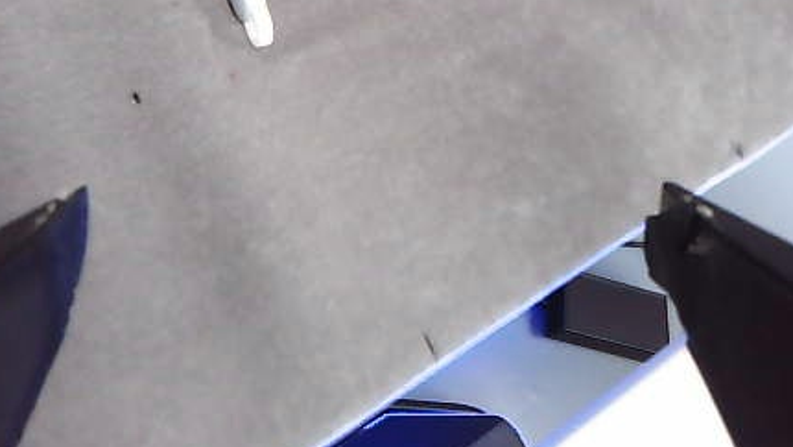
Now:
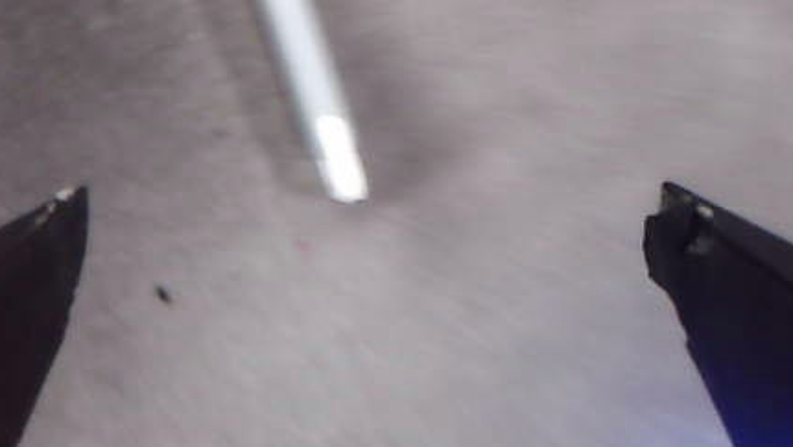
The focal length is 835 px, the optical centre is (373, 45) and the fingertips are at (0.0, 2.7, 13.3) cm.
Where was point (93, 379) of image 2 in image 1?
[89, 145]
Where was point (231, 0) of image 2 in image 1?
out of view
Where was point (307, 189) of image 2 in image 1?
[235, 42]
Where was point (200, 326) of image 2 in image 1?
[163, 118]
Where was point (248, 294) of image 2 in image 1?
[196, 102]
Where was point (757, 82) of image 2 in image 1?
[542, 0]
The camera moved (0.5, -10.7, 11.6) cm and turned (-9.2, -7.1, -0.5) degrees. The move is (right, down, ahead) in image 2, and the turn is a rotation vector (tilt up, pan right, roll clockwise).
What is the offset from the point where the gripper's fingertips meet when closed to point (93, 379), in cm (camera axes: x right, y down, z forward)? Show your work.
Match in image 1: (89, 145)
Lens distortion: small
Without the rotation = (89, 145) rotated by (9.2, 7.1, 0.5) degrees = (202, 7)
Disparity in y = 7 - 379 = -372 px
Pixels from centre = 7 - 45 = -38 px
Depth = (focal length × move down - pixels from centre × move ahead) / disparity = (835 × (-10.7) - (-38) × 11.6) / (-372) = (-8934.5 - (-440.8)) / (-372) = -8493.7 / (-372) = 22.8 cm
Right of the camera = (x - centre x) × depth / focal length = (93 - 373) × 22.8 / 835 = -7.6 cm
Down from the camera = (y - centre y) × depth / focal length = (379 - 45) × 22.8 / 835 = 9.1 cm
Offset = (right, down, depth) - fingertips = (-7.6, 9.1, 22.8) - (0.0, 2.7, 13.3) = (-7.6, 6.4, 9.5) cm
Between the fingers? no
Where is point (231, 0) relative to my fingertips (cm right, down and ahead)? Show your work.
Match in image 1: out of view, so can't triangulate
Depth by eye ≈ 27.3 cm
Right of the camera = (x - centre x) × depth / focal length = (231 - 373) × 27.3 / 835 = -4.6 cm
Down from the camera = (y - centre y) × depth / focal length = (0 - 45) × 27.3 / 835 = -1.5 cm
Offset = (right, down, depth) - fingertips = (-4.6, -1.5, 27.3) - (0.0, 2.7, 13.3) = (-4.6, -4.2, 14.0) cm
Between the fingers? no
